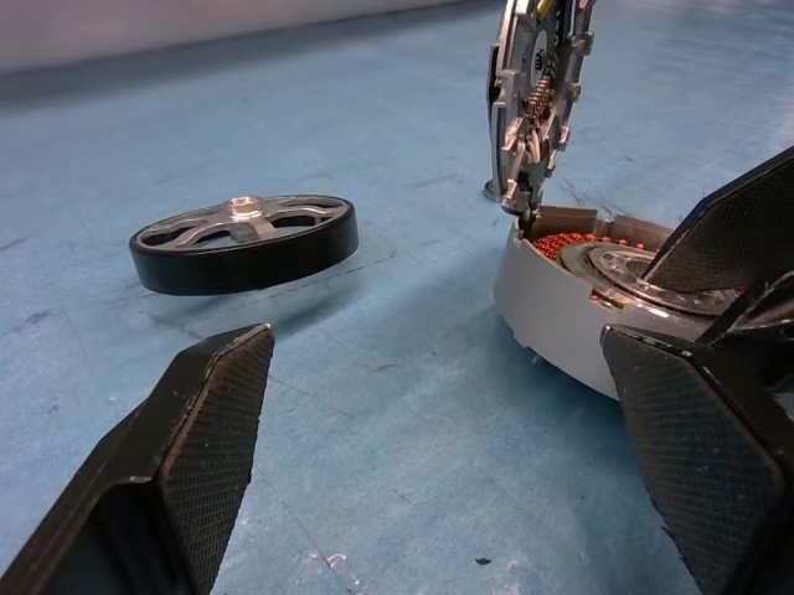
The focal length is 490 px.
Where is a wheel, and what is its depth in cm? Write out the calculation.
Pixel: (246, 242)
Edge pixels: (135, 260), (357, 227)
Apparent span = √((357 - 135)² + (260 - 227)²) = 224 px
Actual span ≈ 7.9 cm
Distance from the camera = focal length × actual span / apparent span = 490 × 7.9 / 224 = 17.3 cm
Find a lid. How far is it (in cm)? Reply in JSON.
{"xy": [539, 24], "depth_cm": 12.5}
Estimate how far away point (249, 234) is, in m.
0.174
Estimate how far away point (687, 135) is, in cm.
31.0
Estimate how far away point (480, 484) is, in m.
0.134
